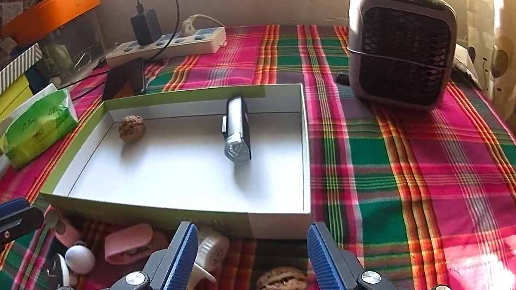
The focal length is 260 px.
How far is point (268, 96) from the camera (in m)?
0.256
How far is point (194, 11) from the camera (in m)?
0.520
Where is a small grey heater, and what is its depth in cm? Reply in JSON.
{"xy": [401, 47], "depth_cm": 20.4}
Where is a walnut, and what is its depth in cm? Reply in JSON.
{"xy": [131, 128], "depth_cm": 25.5}
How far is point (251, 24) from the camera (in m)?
0.527
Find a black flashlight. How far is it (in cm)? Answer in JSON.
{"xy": [236, 134], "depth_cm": 21.5}
